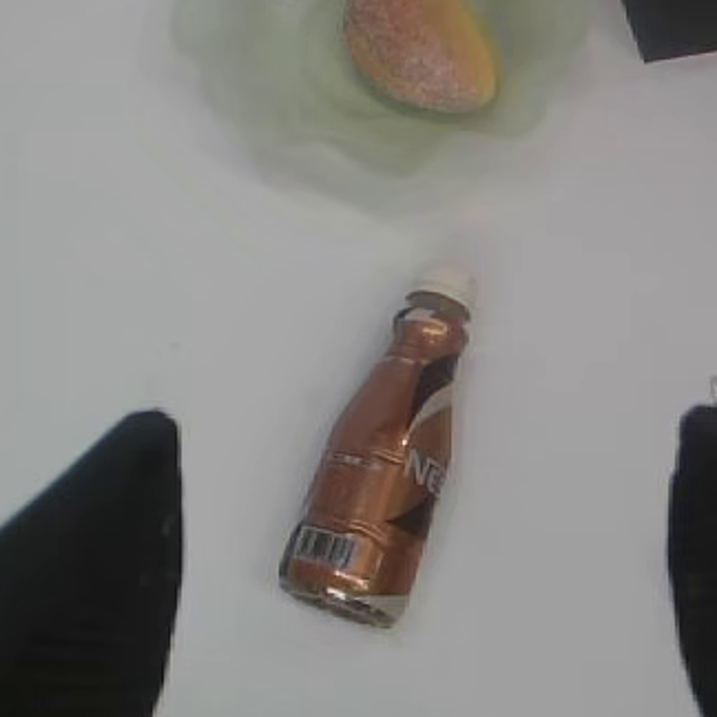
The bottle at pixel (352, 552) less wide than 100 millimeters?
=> yep
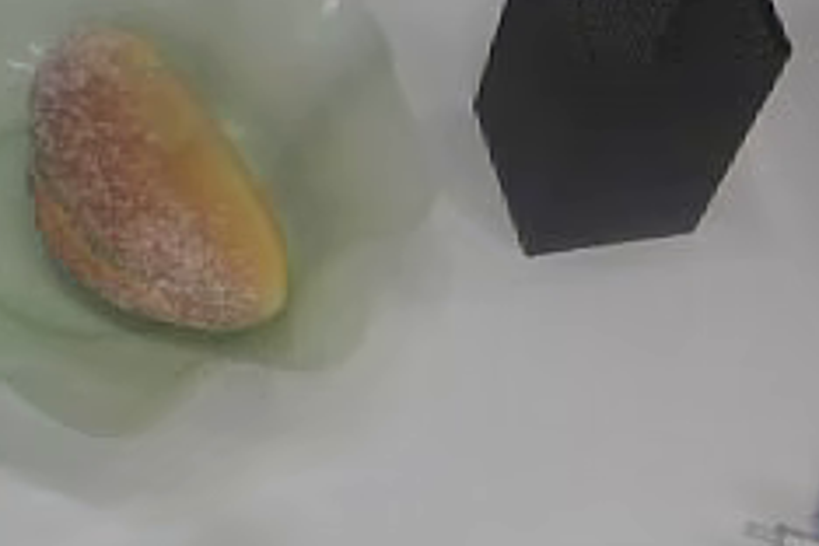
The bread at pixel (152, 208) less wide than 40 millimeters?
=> nope
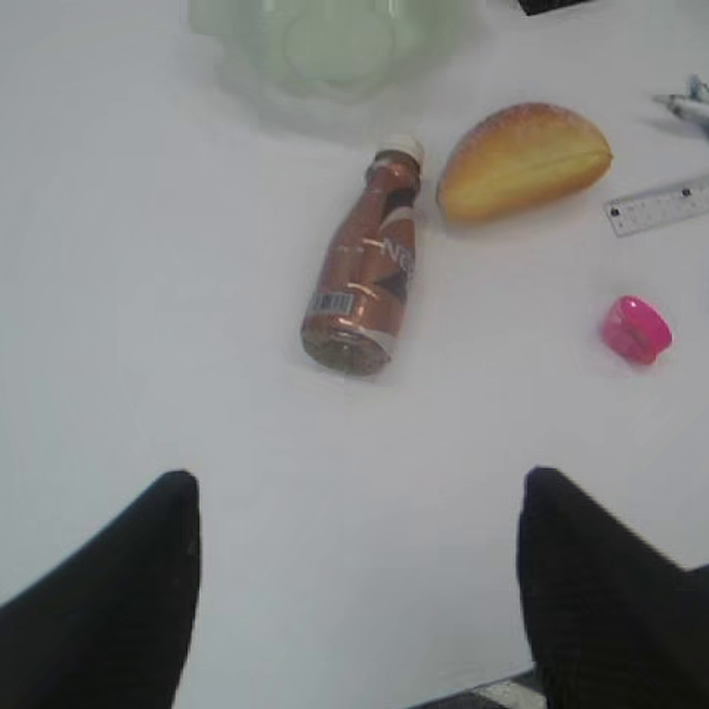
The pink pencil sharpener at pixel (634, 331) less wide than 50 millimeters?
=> yep
